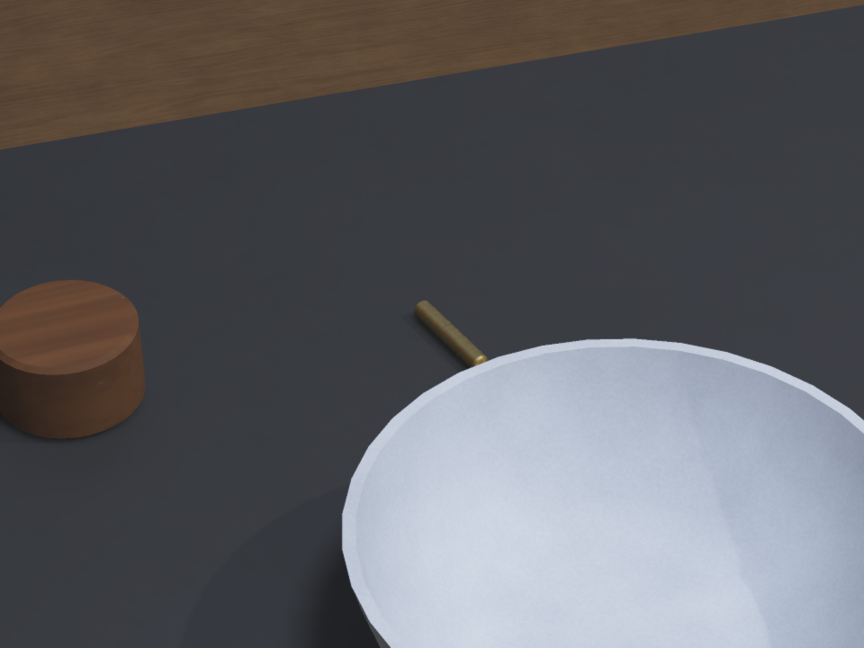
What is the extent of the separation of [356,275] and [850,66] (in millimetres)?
192

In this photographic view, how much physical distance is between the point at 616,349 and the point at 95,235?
181 millimetres

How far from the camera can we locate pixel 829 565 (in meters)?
0.511

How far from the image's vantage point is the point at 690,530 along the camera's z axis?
20.95 inches

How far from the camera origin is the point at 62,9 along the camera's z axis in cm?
226.6

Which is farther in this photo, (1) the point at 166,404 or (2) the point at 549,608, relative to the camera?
(1) the point at 166,404

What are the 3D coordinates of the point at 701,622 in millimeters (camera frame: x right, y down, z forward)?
(63, 69, 512)

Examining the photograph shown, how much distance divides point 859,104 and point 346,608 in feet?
0.881

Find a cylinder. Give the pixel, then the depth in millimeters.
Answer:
(69, 359), 556 millimeters

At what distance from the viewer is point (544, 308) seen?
612 mm

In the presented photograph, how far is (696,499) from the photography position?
0.534 m

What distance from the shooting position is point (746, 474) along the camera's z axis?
0.530 m

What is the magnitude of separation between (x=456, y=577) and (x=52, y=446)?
11.9cm

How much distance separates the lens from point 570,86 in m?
0.701

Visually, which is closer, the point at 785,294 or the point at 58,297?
the point at 58,297

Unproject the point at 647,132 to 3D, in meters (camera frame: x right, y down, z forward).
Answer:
(0.067, -0.059, 0.680)

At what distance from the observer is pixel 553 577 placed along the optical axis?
52.4 cm

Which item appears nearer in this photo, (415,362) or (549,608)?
(549,608)
